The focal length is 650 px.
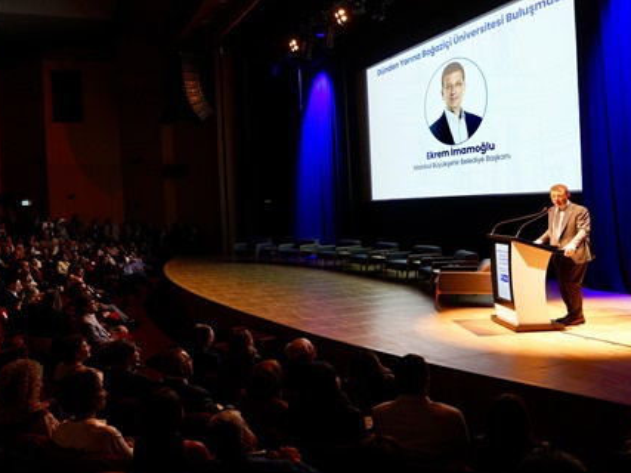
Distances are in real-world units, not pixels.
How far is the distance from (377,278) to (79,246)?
5.73 metres

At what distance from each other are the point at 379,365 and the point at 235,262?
9514 millimetres

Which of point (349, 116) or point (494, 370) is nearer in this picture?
point (494, 370)

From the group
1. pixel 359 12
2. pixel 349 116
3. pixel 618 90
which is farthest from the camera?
pixel 349 116

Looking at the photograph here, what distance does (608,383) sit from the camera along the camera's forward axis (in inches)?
139

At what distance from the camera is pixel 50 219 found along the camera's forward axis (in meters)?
14.7

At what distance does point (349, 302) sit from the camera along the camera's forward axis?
698cm

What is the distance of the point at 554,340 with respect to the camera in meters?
4.74

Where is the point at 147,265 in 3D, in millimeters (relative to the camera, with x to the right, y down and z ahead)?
(-3344, 572, 12552)

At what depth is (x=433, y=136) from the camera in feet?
30.7

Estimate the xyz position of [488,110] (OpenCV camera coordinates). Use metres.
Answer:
(2.12, -1.56, 8.15)

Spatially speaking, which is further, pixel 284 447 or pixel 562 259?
pixel 562 259

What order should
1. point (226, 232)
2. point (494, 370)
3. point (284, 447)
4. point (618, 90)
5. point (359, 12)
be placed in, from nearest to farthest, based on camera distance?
point (284, 447), point (494, 370), point (618, 90), point (359, 12), point (226, 232)

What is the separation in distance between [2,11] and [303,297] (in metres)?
10.6

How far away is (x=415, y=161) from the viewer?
9.85 m

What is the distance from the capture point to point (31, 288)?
727 cm

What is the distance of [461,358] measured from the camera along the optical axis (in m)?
4.25

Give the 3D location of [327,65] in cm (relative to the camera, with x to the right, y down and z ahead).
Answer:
(20, -321, 1215)

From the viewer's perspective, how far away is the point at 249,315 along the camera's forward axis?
6218 millimetres

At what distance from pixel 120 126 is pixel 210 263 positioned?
5.55m

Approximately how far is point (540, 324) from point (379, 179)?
620cm

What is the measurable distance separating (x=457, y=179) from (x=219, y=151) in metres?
7.05

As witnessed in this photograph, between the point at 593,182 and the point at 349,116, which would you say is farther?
the point at 349,116
